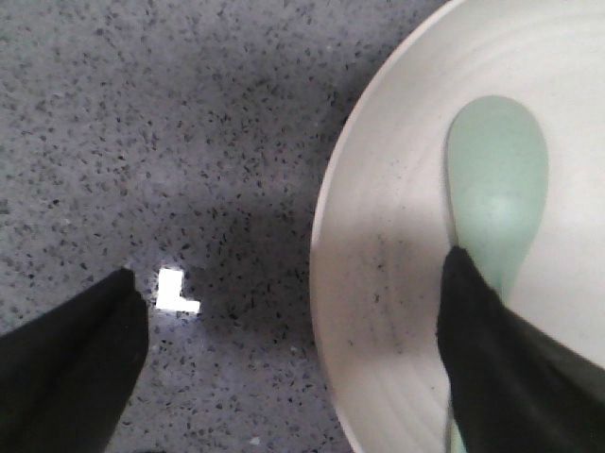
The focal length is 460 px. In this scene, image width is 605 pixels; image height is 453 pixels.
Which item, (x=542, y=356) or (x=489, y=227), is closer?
(x=542, y=356)

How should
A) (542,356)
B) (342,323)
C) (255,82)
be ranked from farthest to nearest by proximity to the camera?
(255,82) → (342,323) → (542,356)

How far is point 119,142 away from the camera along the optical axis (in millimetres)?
183

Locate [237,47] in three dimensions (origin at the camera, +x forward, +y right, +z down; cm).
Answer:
(18.4, -2.6, -6.2)

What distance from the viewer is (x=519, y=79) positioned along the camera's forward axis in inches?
6.92

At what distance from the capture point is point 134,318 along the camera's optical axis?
10.0 centimetres

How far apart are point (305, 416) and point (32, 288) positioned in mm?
117

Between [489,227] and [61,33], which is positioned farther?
[61,33]

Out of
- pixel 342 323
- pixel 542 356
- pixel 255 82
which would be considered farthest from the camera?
pixel 255 82

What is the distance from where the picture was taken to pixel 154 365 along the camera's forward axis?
18.0 cm

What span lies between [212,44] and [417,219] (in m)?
0.106

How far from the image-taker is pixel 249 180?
18.2 cm

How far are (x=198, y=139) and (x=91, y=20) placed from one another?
6.4cm

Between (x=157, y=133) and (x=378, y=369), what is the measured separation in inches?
4.83

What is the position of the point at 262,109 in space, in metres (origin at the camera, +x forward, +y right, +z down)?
(0.183, -0.016, -0.038)

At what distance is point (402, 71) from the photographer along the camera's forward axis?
156mm

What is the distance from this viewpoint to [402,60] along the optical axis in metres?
0.153

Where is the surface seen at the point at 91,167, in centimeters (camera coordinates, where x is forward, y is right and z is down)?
(18.3, -8.3, -1.5)

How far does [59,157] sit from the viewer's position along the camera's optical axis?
183 mm

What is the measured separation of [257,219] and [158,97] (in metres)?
0.062

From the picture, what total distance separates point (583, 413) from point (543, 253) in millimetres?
125

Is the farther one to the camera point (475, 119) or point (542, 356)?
point (475, 119)

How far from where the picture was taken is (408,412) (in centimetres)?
17.0
